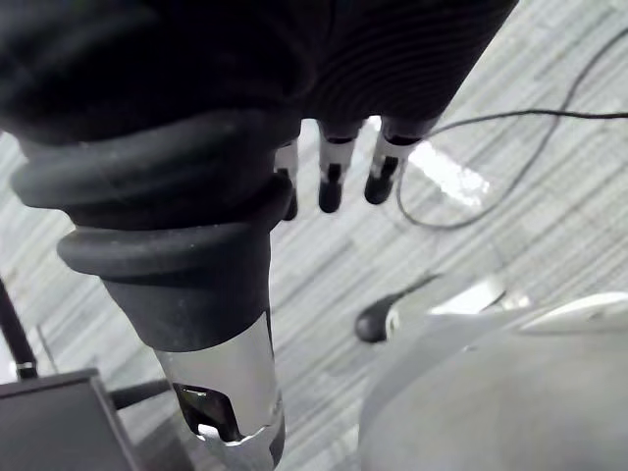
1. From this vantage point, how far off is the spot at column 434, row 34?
6.7 centimeters
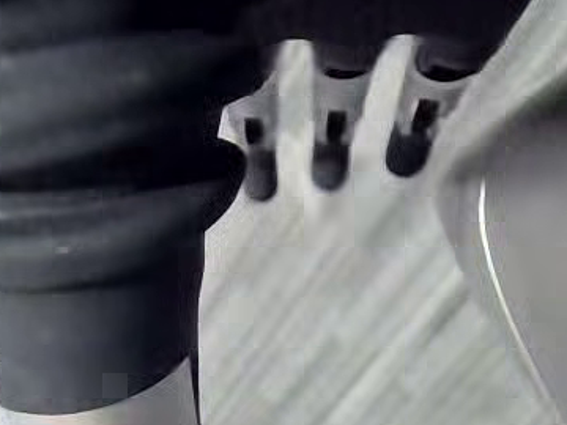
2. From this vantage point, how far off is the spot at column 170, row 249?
5.2 centimeters
